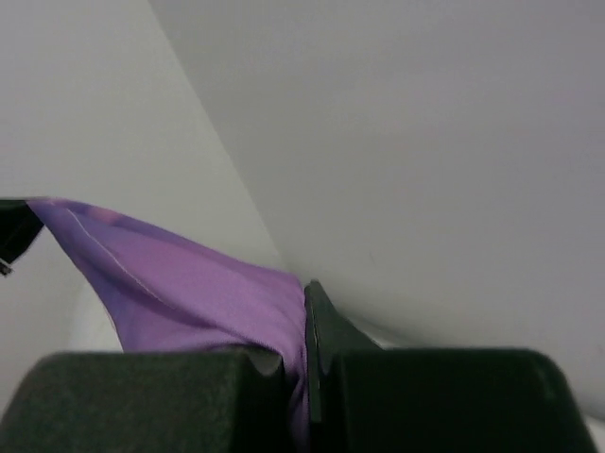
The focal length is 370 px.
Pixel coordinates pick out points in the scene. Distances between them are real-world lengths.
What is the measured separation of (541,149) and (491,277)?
0.727 ft

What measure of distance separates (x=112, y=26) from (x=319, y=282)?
28.49 inches

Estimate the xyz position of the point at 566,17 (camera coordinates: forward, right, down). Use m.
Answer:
(0.313, 0.227, -0.190)

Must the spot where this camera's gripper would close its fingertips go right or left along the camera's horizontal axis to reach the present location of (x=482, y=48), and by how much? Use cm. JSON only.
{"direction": "right", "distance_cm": 18.5}

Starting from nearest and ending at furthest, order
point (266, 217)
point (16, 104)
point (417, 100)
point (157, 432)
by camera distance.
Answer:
point (157, 432) < point (417, 100) < point (16, 104) < point (266, 217)

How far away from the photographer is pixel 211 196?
896mm

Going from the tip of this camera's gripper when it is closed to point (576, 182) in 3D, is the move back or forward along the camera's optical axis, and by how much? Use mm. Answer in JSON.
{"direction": "forward", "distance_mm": 235}

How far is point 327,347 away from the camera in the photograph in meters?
0.08

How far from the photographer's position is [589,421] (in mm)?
567

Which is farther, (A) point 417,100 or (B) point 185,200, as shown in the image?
(B) point 185,200

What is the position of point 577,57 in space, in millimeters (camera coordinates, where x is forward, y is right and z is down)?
(323, 243, -161)

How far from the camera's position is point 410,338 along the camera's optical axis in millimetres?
810

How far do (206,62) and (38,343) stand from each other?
64.8 centimetres

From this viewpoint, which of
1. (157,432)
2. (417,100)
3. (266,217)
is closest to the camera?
(157,432)

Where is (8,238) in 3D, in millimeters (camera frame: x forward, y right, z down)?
(386, -314, 2)

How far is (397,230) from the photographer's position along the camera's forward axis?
632 millimetres

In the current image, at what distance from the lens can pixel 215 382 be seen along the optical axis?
0.03 m

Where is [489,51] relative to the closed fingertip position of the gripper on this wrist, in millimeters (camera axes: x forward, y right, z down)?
(222, 190, -213)

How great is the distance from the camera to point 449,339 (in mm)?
709

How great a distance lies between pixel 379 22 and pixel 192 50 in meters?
0.46

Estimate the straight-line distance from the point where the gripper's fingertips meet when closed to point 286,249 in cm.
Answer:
84.1

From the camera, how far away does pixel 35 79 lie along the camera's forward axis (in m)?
0.65

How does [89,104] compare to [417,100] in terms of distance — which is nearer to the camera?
[417,100]

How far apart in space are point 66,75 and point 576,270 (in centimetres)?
88.3

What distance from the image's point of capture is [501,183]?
0.44 m

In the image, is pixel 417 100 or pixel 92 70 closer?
pixel 417 100

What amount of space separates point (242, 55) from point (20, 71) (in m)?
0.39
